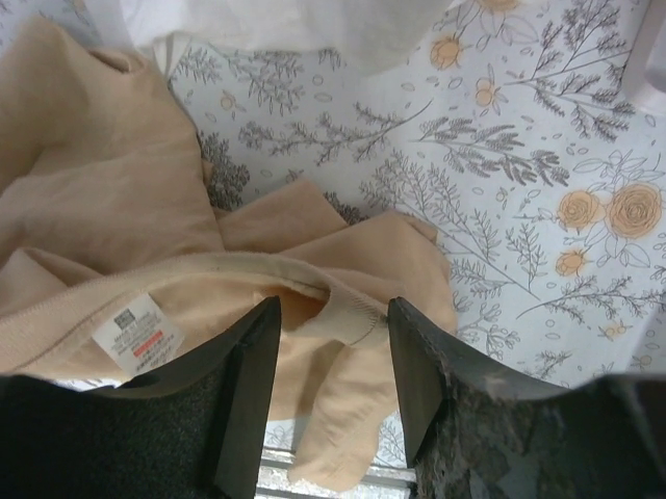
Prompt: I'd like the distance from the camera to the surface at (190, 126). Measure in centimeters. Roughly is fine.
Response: 26 cm

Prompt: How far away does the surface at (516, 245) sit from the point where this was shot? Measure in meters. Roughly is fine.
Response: 0.29 m

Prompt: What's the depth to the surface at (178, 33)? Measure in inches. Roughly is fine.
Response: 9 in

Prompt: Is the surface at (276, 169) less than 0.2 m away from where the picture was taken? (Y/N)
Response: N

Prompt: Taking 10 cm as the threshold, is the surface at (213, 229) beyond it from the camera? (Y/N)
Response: Y

